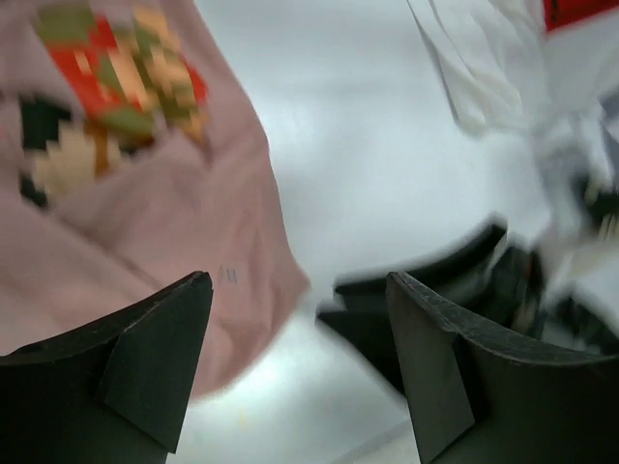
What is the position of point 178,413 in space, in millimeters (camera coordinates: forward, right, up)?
(116, -41, -54)

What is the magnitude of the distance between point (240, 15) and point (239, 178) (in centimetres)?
14.3

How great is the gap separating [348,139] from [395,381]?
219 millimetres

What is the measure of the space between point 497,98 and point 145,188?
35.7 centimetres

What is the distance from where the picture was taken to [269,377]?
307mm

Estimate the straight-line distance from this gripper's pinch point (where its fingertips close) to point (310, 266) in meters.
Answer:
0.180

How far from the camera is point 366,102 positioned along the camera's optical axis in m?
0.364

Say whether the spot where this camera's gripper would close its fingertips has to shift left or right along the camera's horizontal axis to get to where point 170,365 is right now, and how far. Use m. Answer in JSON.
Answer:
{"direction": "left", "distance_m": 0.035}

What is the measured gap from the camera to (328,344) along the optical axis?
1.092 feet

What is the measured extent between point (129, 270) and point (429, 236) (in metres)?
0.283

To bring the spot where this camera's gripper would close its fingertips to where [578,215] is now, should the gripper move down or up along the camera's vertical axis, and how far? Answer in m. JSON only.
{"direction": "up", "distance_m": 0.026}

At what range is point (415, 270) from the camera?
250 millimetres

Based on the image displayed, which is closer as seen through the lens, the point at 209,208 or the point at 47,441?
the point at 47,441

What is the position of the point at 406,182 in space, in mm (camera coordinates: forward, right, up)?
(381, 95, 56)

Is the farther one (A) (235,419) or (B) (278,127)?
(B) (278,127)

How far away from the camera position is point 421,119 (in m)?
0.395

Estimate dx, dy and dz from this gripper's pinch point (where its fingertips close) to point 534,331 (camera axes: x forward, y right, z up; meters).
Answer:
(0.024, 0.109, -0.027)

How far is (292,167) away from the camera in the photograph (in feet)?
1.069

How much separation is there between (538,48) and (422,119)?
216 millimetres

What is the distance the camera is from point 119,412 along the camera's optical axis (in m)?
0.080

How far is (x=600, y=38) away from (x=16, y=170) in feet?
1.860

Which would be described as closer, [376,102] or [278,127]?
[278,127]

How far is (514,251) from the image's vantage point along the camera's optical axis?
21.0 centimetres

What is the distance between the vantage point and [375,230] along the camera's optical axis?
36.2 cm

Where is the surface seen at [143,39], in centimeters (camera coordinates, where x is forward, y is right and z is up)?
(24.4, -11.0, 12.9)

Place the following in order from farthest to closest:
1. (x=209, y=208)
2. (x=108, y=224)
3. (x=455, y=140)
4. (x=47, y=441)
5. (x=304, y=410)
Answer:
(x=455, y=140), (x=304, y=410), (x=209, y=208), (x=108, y=224), (x=47, y=441)

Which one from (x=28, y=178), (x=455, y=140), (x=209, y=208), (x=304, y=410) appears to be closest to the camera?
(x=28, y=178)
